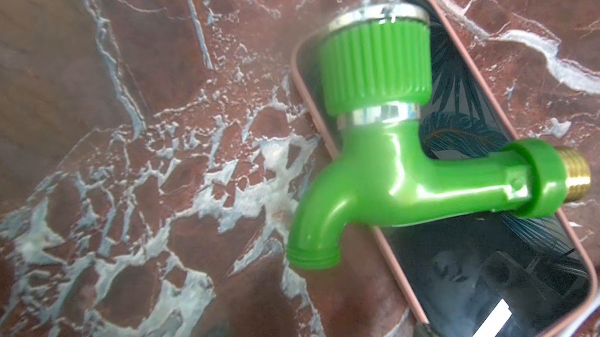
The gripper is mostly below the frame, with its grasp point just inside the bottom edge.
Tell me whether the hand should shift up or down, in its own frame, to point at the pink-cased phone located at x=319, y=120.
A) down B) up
B) up
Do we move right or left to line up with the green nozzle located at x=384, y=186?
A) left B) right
B) right
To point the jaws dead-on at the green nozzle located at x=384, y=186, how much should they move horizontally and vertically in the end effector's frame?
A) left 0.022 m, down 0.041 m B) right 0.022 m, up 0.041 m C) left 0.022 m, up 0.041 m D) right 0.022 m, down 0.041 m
B) right 0.022 m, up 0.041 m
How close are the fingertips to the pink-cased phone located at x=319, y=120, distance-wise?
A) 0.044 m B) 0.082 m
B) 0.082 m
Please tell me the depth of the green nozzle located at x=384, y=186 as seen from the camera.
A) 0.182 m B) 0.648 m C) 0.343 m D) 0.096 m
D) 0.096 m
